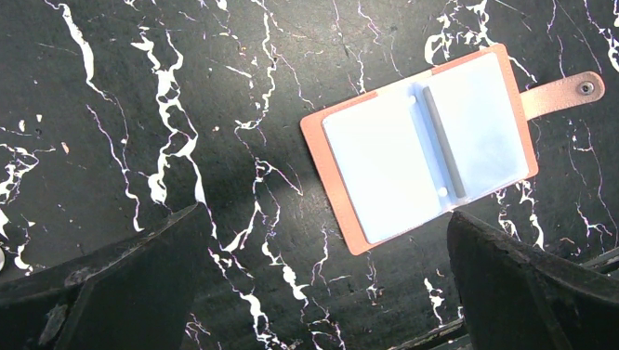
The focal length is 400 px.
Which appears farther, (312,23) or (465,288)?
(312,23)

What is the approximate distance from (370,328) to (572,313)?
258 millimetres

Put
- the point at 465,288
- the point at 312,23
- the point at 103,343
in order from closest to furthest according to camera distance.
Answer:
1. the point at 103,343
2. the point at 465,288
3. the point at 312,23

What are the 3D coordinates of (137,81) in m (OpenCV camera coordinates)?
(-0.112, -0.062, 0.267)

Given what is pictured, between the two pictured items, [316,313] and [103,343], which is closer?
[103,343]

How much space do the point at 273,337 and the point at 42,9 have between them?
269 mm

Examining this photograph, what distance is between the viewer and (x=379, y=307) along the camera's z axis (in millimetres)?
308

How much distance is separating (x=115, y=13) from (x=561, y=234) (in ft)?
1.194

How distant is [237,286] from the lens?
0.295 m

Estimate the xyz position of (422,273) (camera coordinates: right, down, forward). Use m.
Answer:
(0.087, 0.076, 0.306)

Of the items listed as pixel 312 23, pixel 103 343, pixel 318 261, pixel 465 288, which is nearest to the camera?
pixel 103 343

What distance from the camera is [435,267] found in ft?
1.006

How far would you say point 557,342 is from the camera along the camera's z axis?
0.243 ft

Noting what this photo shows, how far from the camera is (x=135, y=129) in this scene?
0.272m

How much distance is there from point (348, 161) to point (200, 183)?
10.3 cm

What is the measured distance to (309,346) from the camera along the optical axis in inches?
12.13

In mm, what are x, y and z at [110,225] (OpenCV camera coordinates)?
(-135, 34, 281)

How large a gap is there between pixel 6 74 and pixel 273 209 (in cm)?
19.0

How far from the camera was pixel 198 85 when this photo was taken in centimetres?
27.1

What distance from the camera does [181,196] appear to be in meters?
0.282

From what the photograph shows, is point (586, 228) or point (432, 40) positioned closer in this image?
point (432, 40)

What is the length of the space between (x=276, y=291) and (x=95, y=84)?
187 mm

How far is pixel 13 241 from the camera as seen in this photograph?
27.7cm
